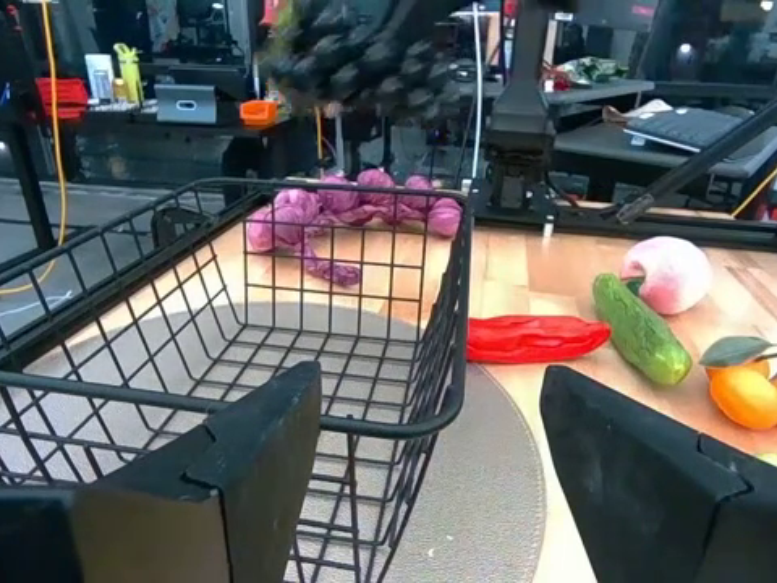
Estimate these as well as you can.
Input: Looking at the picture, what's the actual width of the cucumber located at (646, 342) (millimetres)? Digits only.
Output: 44
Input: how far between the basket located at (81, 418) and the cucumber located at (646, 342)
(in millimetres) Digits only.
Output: 432
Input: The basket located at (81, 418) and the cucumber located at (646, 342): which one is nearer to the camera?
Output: basket
